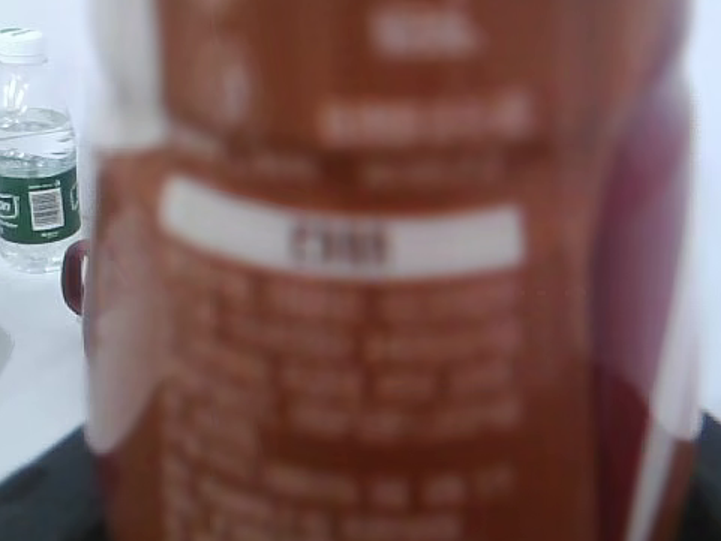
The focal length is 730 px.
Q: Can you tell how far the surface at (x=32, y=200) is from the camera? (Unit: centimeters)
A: The surface at (x=32, y=200) sits about 48.6 cm away.
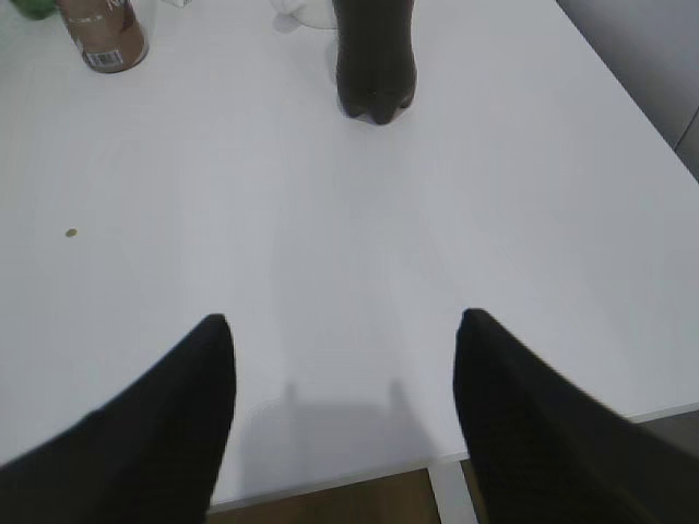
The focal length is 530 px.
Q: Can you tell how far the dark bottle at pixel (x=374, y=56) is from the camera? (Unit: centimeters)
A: The dark bottle at pixel (x=374, y=56) sits about 34.2 cm away.
